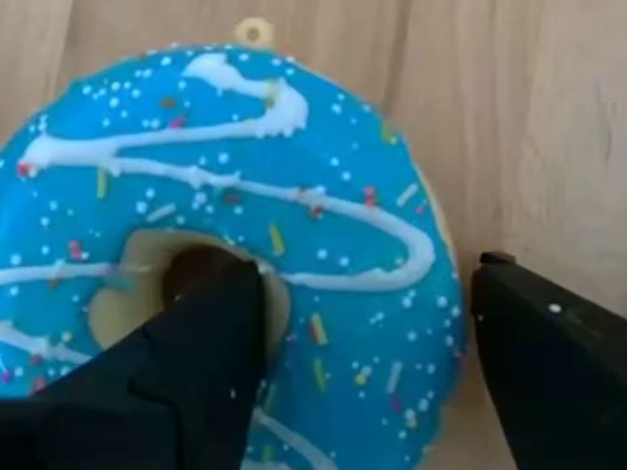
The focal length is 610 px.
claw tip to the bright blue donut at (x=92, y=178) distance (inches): 2
